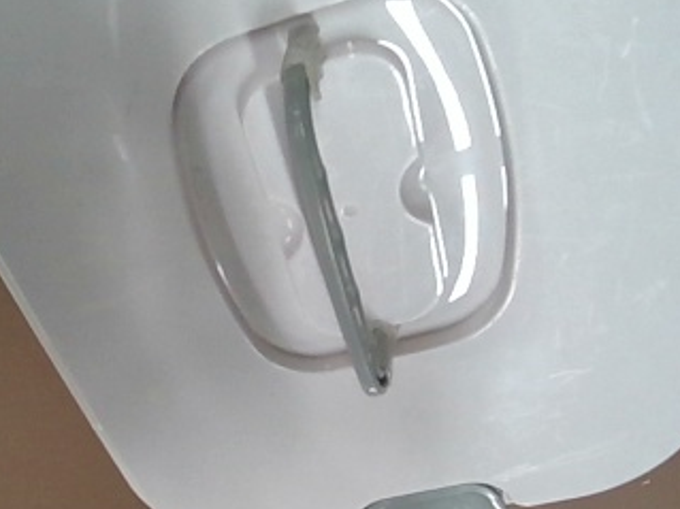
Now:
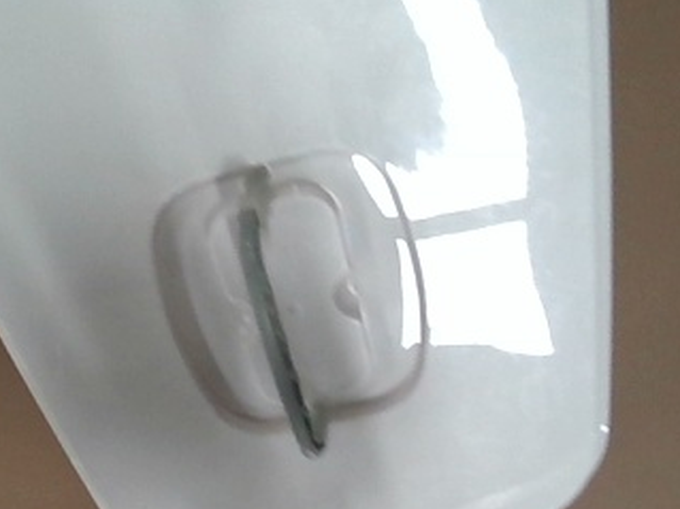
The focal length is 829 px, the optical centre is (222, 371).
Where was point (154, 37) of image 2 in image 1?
out of view
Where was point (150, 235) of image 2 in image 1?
[168, 113]
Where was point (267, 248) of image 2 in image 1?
[320, 128]
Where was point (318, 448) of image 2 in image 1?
[381, 385]
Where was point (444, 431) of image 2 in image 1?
[531, 364]
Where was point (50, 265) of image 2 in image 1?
[44, 160]
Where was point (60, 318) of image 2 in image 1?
[61, 230]
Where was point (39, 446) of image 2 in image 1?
[53, 402]
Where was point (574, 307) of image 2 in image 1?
out of view
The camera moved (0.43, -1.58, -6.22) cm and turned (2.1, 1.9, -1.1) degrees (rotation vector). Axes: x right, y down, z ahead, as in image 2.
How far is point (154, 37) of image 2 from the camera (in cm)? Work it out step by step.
Same point in image 1: out of view, so can't triangulate
Estimated depth: about 25.8 cm
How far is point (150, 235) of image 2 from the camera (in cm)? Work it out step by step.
Same point in image 1: (168, 113)
Lens distortion: small
Corrected for the turn = (168, 113) rotated by (-2.1, -1.9, 1.1) degrees = (146, 144)
Disparity in y = 144 - 235 = -91 px
Pixels from centre = 144 - 371 = -227 px
Depth = (focal length * move down - pixels from centre * move ahead) / disparity = (829 * (-1.58) - (-227) * (-6.22)) / (-91) = (-1309.82 - 1411.94) / (-91) = -2721.76 / (-91) = 29.9 cm
